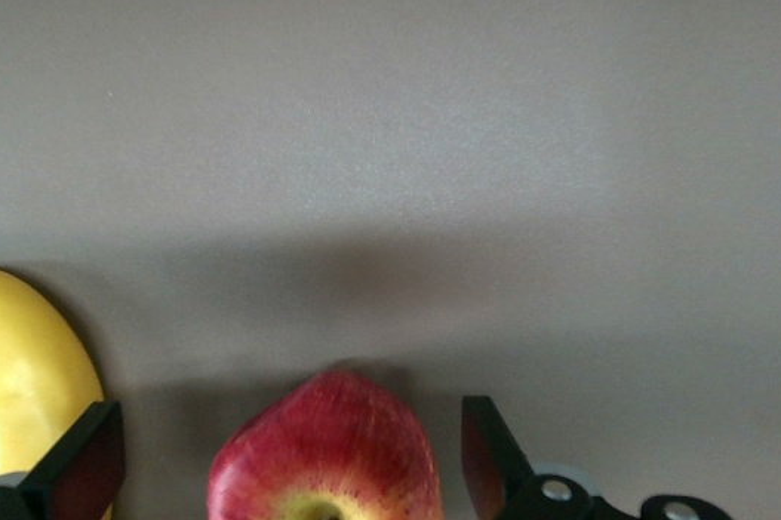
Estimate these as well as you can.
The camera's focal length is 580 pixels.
Input: State the distance between the gripper fingertips and the yellow banana located at (3, 366). Reply in plain English.
Output: Roughly 10.3 cm.
